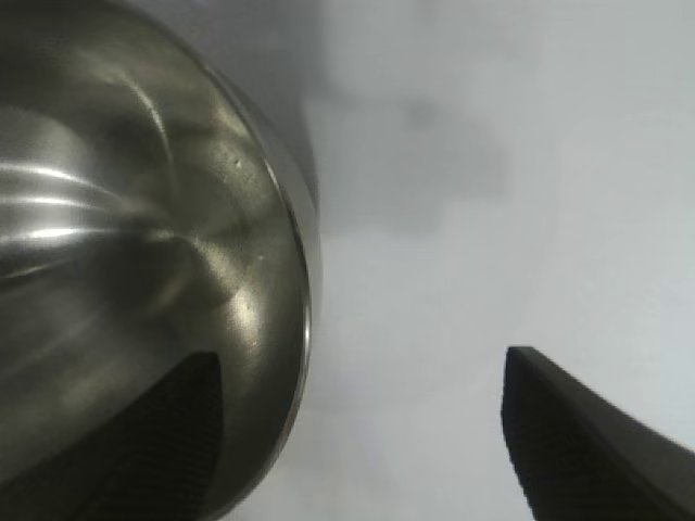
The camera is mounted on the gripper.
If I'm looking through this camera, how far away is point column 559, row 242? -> The depth is 22.0 centimeters.
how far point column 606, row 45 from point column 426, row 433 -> Approximately 17.3 centimeters.
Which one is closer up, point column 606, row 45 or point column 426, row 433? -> Point column 606, row 45 is closest.
